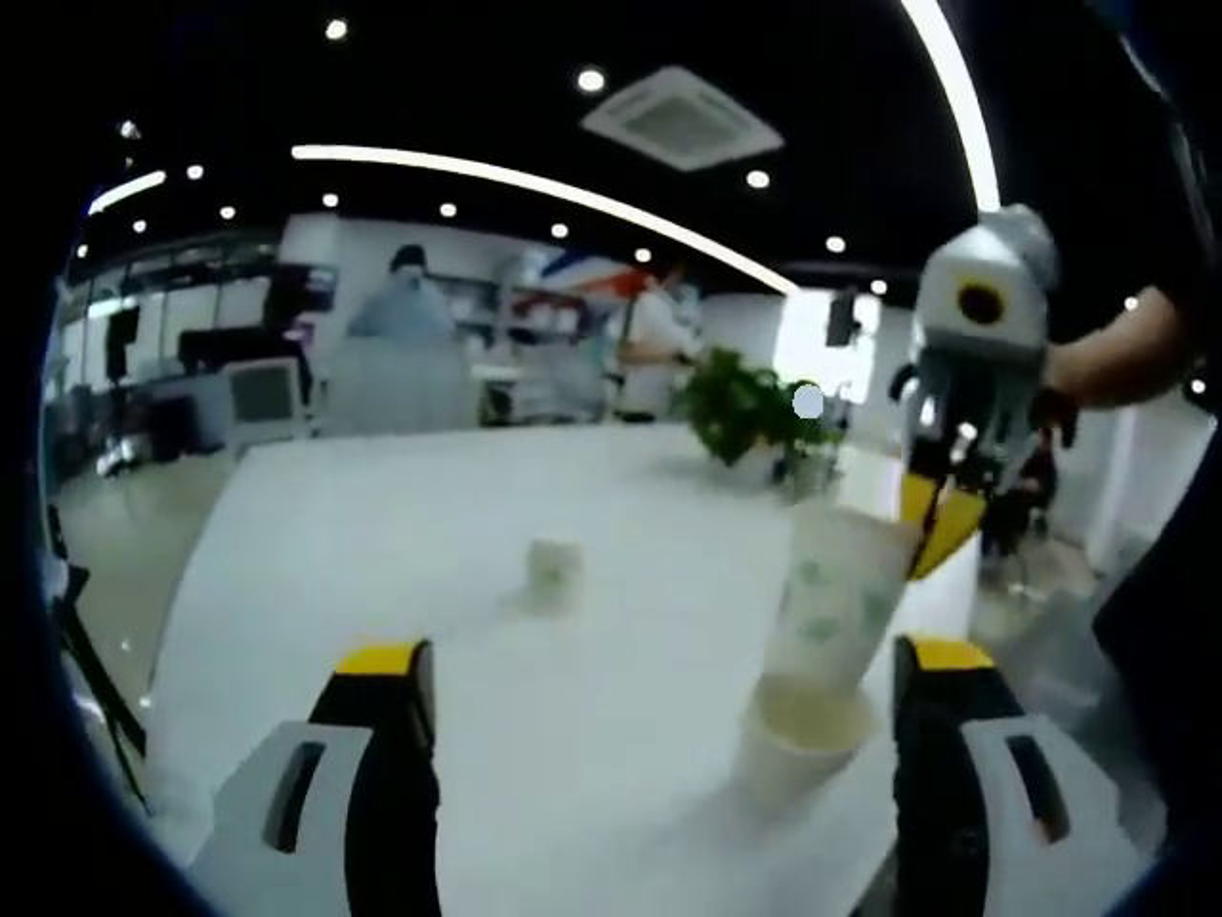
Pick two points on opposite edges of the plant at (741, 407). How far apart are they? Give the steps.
Physical size ≈ 25.7 cm
Endpoints: (693, 430), (797, 382)
Apparent size = sqrt((797 - 693)^2 + (430 - 382)^2) = 115 px
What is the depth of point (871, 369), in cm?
468.8
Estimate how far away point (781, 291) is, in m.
5.39
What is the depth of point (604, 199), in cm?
330.0
